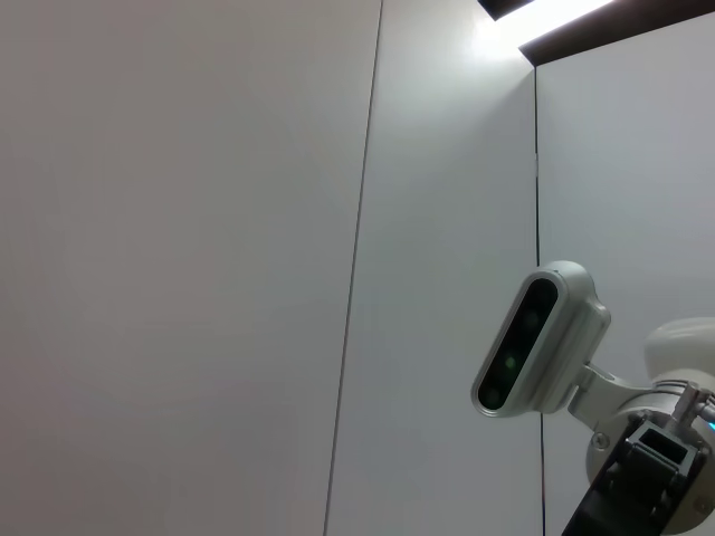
The estimated depth of the spot at (60, 417) from the camera is 459 mm.
Between the spot at (219, 99) and the spot at (134, 214), the distance is 151 mm.
A string stretched from the spot at (435, 419) to the spot at (340, 432) would measure 163 mm.
The image puts the spot at (208, 123) at a depth of 600 mm.
The spot at (659, 183) is more remote from the camera than the spot at (340, 432) by 327 mm.
In camera coordinates, the spot at (219, 99) has a depth of 615 mm.
